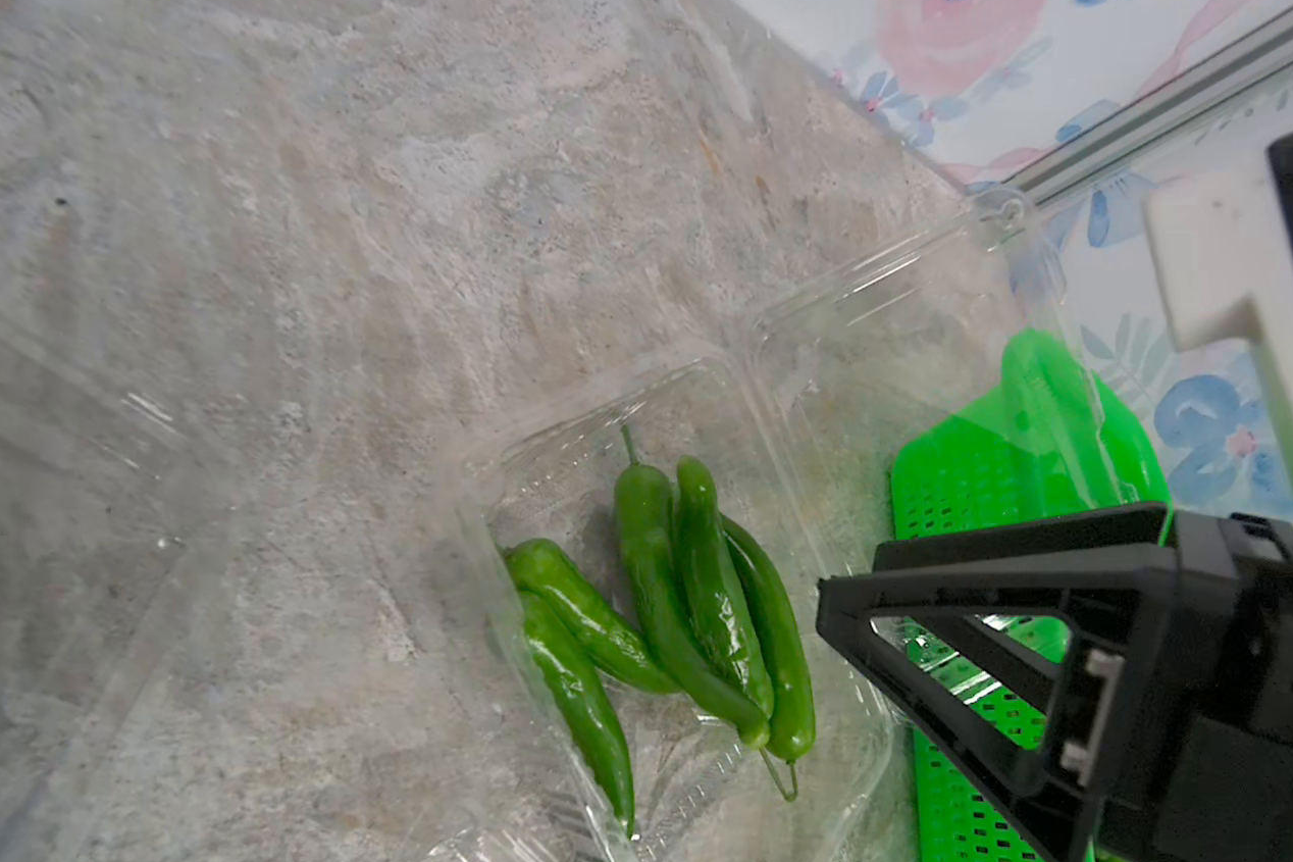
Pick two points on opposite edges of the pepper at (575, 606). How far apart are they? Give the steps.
Real span ≈ 6.7 cm
Edges: (519, 545), (655, 693)
Span in pixels = √((655 − 519)² + (693 − 545)²) = 201 px
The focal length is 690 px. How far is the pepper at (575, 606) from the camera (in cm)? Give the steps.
Depth = focal length × real span / span in pixels = 690 × 6.7 / 201 = 23.0 cm
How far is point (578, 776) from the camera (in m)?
0.239
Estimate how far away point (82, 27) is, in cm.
18.2
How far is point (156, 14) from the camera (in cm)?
19.5
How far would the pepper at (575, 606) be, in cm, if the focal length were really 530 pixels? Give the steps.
Depth = focal length × real span / span in pixels = 530 × 6.7 / 201 = 17.7 cm
